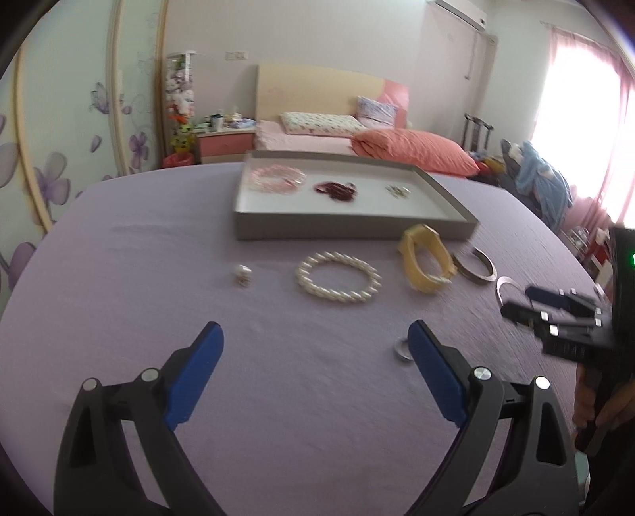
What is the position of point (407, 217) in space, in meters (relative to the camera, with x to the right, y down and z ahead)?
(0.104, -0.048, 0.263)

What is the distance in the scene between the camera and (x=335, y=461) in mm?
111

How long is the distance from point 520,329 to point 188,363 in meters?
0.312

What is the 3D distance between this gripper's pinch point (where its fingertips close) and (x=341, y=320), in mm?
68

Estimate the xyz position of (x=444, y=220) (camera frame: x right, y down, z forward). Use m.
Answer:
(0.162, -0.049, 0.276)

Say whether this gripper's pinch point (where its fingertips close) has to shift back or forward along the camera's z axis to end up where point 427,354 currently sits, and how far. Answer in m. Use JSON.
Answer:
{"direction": "back", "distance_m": 0.043}

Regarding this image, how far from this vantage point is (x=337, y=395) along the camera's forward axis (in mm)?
147

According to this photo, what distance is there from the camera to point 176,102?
1.412 metres

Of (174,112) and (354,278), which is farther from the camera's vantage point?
(174,112)

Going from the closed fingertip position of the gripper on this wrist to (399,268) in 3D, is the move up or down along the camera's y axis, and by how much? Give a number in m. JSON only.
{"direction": "up", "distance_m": 0.025}

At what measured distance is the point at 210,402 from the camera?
0.129 meters

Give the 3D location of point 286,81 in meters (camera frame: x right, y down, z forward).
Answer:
(-0.257, -1.524, 1.680)

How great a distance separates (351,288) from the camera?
221 mm

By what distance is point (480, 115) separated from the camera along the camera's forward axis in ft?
7.038

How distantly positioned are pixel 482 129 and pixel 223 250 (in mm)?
3068

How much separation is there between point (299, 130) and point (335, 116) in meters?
0.480

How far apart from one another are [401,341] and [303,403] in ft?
0.303

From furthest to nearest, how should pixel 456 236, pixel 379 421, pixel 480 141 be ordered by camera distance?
pixel 480 141, pixel 456 236, pixel 379 421

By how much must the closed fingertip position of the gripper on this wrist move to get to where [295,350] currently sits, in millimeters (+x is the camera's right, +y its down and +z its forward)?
(-16, 32, 39)

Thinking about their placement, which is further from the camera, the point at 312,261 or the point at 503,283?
the point at 503,283

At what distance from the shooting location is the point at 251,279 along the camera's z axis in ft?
0.705

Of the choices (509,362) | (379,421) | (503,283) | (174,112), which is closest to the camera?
(379,421)

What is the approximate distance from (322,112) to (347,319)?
87.82 inches

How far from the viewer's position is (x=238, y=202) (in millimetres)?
252

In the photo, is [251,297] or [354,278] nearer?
[251,297]

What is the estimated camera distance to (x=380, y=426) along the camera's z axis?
0.131m

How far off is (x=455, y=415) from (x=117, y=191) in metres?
0.500
